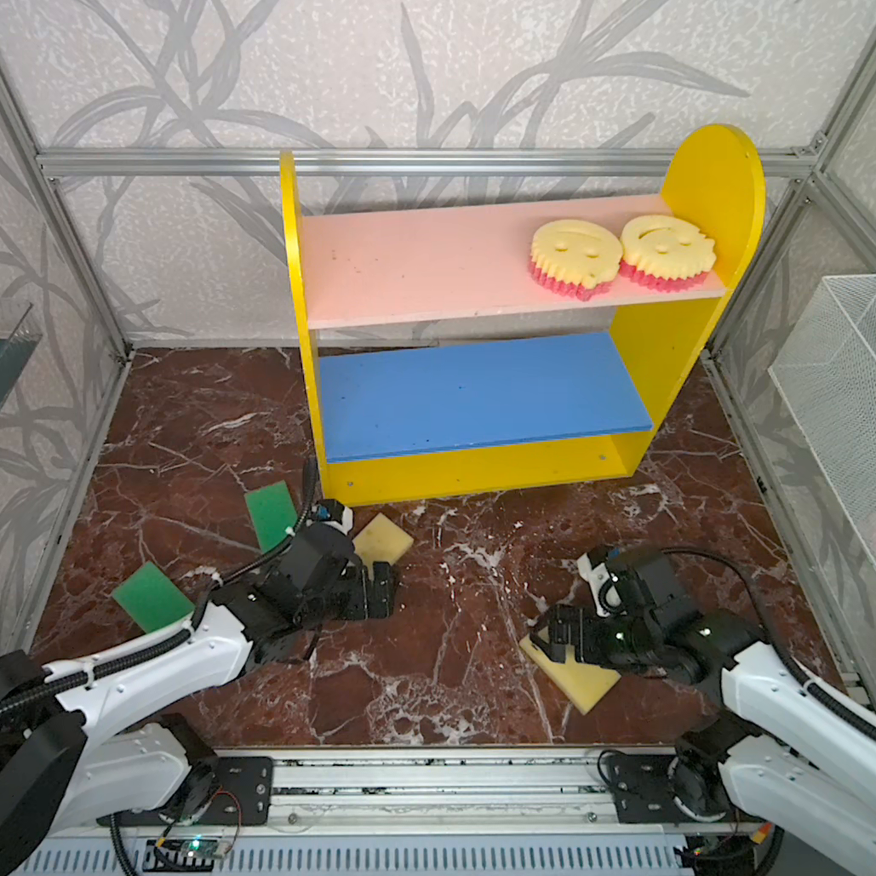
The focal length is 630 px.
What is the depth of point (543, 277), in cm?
71.7
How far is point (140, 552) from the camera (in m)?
0.959
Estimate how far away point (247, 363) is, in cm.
121.6
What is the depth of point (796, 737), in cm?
53.1
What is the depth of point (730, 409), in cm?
117.9
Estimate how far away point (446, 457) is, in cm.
93.7
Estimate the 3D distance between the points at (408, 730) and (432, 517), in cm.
31.1
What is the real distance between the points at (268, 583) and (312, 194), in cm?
64.6
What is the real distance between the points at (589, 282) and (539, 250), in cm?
6.9
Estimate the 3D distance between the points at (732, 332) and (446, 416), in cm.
67.1
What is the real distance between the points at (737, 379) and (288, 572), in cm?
100.5
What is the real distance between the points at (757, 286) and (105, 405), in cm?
123.2
